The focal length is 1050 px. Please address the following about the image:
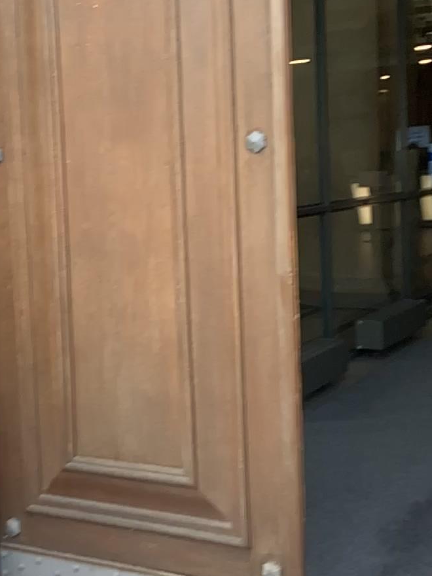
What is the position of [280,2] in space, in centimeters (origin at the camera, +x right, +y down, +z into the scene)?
(18, -80, 295)

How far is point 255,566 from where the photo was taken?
3198 mm

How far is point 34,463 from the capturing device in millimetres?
3511

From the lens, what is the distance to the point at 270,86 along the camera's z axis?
300 cm

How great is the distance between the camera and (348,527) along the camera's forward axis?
166 inches

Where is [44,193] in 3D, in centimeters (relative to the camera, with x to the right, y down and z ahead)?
(-56, -31, 337)

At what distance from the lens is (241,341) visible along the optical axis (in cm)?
312

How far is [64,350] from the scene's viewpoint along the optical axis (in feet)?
11.2

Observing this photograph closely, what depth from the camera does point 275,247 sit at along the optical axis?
304 centimetres

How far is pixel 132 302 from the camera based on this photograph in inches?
129

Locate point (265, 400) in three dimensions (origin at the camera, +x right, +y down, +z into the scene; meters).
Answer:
(0.14, 0.33, 3.09)

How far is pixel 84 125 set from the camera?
10.8 ft
